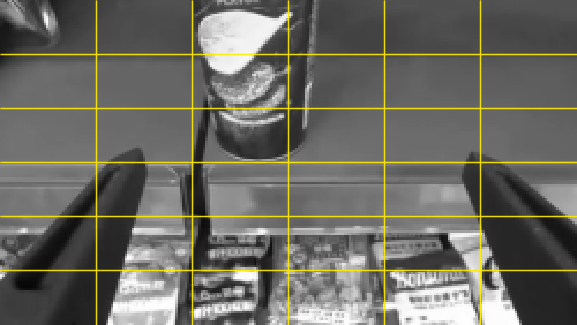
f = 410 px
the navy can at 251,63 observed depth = 229 mm
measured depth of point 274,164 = 273 mm
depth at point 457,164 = 278 mm
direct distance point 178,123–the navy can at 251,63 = 107 mm
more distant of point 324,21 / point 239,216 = Point 324,21
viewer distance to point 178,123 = 312 mm
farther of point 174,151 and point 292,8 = Point 174,151
